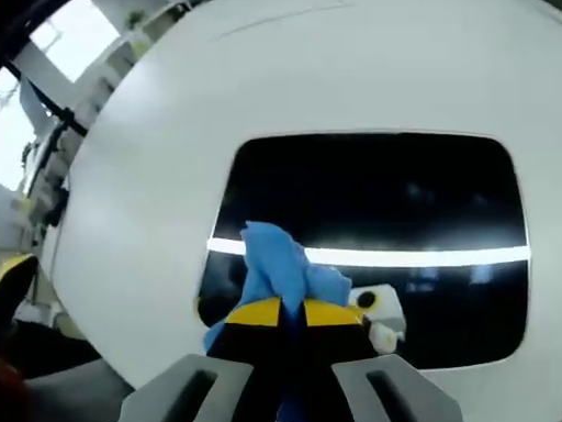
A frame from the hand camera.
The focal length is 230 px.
Given the white round bench at pixel (356, 48) and the crumpled blue cleaning cloth at pixel (279, 265), the farther one from the lens is the white round bench.
The depth at the point at (211, 150) is 21.7 centimetres.
Of the point at (344, 299) and the point at (422, 33), the more distant from the viewpoint is the point at (422, 33).
Depth-wise, of the point at (308, 263) and the point at (155, 331), the nearer is the point at (308, 263).
The point at (195, 10) appears at a camera distance of 70.3 centimetres.
From where the picture was taken, the point at (347, 271) is about 12.9 centimetres away.
